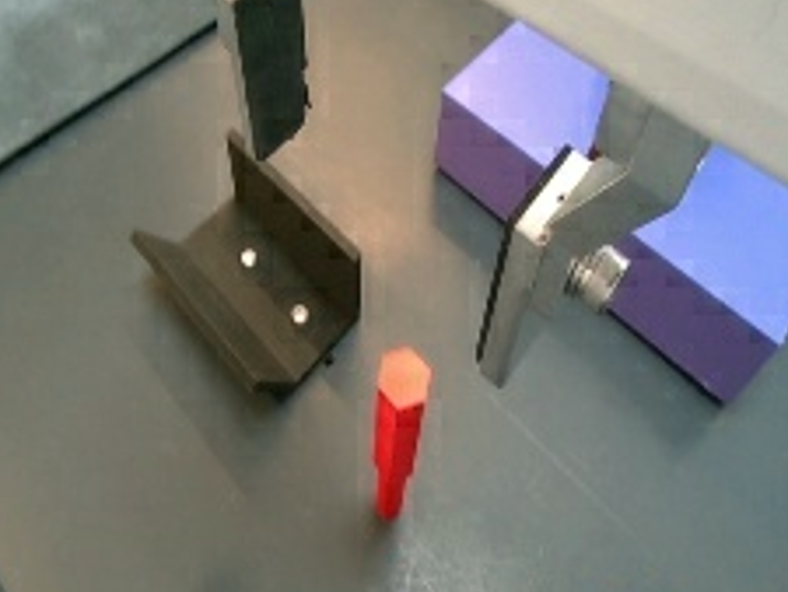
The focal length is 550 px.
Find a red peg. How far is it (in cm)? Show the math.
Location: (401, 397)
Endpoints: (377, 430), (419, 434)
Size in pixels = √((419 − 377)² + (434 − 430)²) = 42 px
True size ≈ 1.8 cm
Distance from the camera = focal length × true size ÷ size in pixels = 550 × 1.8 ÷ 42 = 23.6 cm
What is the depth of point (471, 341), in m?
0.354
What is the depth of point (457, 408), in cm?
33.3
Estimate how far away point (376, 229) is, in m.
0.395
